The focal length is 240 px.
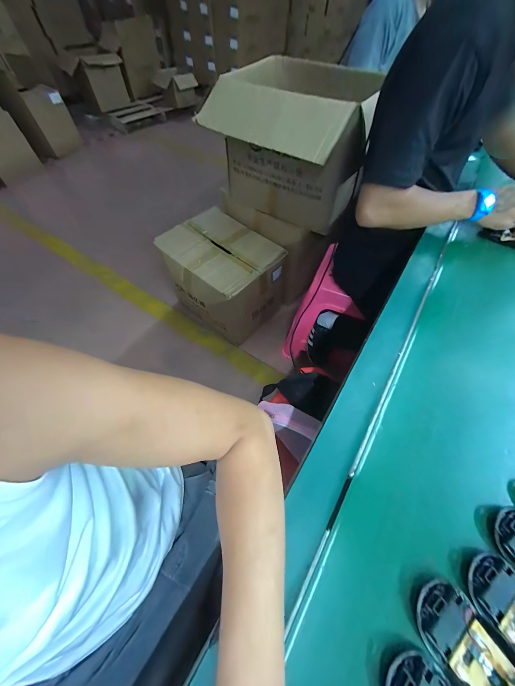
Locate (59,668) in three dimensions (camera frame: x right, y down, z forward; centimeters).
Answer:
(-24.4, 40.3, 29.7)

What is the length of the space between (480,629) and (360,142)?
1028 mm

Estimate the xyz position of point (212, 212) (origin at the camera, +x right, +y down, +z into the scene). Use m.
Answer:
(-0.237, -0.687, 1.265)

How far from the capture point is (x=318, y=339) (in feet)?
3.30

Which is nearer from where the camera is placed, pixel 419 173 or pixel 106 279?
pixel 419 173

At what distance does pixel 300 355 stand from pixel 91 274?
153.0 centimetres

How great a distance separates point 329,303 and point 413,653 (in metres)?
0.83

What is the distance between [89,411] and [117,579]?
0.986ft

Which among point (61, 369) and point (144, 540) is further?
point (144, 540)

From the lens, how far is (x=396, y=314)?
425 millimetres

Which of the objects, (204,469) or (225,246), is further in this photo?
(225,246)

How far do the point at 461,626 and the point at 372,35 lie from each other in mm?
1529

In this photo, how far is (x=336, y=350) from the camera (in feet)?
3.31

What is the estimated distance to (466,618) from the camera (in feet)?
0.73

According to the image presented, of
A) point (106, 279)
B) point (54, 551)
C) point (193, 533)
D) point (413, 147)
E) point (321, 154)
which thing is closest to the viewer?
point (54, 551)

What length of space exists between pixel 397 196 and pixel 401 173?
0.136 feet

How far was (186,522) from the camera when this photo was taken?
1.287ft

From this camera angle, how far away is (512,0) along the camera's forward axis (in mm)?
347

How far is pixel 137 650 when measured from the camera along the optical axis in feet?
1.10

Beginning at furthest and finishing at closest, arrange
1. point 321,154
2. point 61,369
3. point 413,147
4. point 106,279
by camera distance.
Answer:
point 106,279
point 321,154
point 413,147
point 61,369

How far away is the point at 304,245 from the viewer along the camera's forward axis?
42.48 inches

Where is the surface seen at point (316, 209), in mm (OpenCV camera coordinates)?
(233, -524, 943)

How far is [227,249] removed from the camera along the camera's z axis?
3.647 ft
